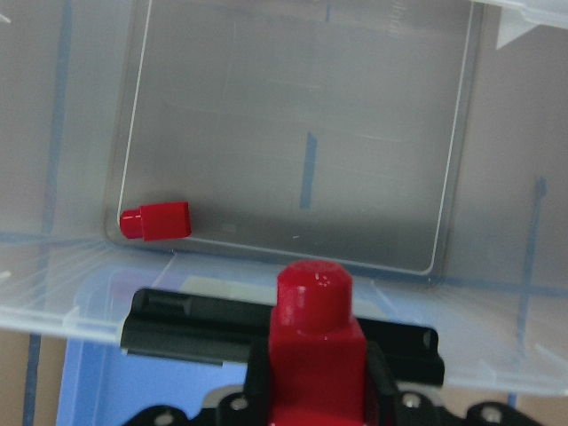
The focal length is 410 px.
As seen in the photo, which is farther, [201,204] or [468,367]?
[201,204]

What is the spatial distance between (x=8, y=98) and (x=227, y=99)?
197 mm

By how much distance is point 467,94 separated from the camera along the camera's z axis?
1.334ft

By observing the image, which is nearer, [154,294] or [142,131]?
[154,294]

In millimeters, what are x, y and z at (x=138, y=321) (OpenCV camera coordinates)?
(-81, 59, 222)

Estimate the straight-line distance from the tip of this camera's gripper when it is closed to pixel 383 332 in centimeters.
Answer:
9.0

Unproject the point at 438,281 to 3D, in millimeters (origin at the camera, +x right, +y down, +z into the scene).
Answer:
(152, 69, 412)

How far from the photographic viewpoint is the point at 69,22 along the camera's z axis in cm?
37.2

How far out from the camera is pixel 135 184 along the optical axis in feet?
1.25

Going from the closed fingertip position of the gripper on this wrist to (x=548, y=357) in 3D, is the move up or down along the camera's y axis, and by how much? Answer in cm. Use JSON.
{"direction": "down", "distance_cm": 3.2}

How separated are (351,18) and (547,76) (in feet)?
0.68

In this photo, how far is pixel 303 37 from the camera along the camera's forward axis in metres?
0.39

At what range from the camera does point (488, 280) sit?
16.39 inches

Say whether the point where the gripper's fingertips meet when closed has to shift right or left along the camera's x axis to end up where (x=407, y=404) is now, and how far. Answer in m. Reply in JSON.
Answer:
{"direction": "right", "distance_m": 0.021}

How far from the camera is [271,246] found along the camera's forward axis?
0.39 m

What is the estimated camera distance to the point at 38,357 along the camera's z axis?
38.7 centimetres

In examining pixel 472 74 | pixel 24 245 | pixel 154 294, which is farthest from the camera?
pixel 472 74

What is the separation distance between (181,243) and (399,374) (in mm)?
233

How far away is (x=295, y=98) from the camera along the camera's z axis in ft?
1.28

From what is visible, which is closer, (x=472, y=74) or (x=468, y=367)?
(x=468, y=367)

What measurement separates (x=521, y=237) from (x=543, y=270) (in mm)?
42

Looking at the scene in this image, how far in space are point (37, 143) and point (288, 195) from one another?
23.5 centimetres

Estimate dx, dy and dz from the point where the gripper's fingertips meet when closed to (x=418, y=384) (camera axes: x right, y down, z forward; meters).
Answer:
(0.062, 0.039, 0.071)

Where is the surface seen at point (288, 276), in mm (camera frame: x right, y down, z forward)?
(0, 24, 152)

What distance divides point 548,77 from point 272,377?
0.43 m

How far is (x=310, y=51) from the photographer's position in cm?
39.1

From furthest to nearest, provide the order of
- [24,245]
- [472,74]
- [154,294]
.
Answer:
[472,74]
[24,245]
[154,294]
